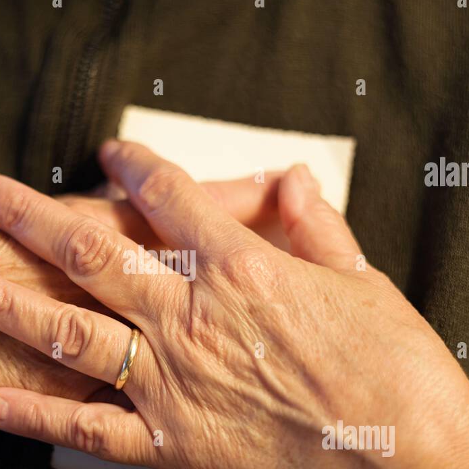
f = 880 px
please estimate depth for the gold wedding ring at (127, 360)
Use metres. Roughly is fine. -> Estimated at 0.28 m.
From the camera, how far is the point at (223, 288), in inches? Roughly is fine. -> 11 in from the camera.
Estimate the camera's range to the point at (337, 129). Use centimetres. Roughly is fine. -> Depth: 33 cm.
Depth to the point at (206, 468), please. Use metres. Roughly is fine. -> Somewhere near 0.27 m.
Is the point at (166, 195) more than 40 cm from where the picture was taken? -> No
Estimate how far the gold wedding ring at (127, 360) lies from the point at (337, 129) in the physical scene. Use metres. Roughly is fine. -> Straight line: 0.12 m.
